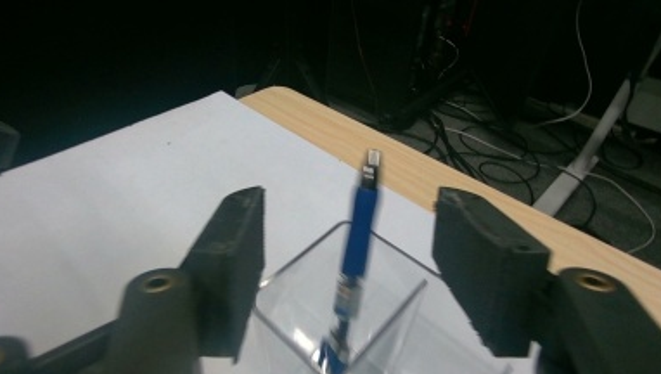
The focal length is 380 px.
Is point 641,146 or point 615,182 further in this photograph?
point 641,146

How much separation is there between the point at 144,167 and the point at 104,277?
12.8 cm

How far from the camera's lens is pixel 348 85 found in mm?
1583

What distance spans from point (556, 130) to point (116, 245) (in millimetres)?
1715

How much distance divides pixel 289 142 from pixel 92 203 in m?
0.190

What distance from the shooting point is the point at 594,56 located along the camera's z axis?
1483 millimetres

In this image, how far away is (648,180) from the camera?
1.365 m

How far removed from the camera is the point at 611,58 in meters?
1.453

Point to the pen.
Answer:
(359,238)

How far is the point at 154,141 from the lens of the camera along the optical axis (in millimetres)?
383

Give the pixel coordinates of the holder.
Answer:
(400, 319)

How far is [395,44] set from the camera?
142.8 centimetres

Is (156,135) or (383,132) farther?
(383,132)

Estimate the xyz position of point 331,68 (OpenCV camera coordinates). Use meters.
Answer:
(0.003, -0.488, 1.561)

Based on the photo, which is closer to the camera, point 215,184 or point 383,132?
point 215,184

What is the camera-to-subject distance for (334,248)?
6.62 inches

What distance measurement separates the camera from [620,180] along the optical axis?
1365 millimetres

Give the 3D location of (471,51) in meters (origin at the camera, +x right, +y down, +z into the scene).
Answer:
(0.637, -0.615, 1.733)

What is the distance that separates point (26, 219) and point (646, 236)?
1.486 metres
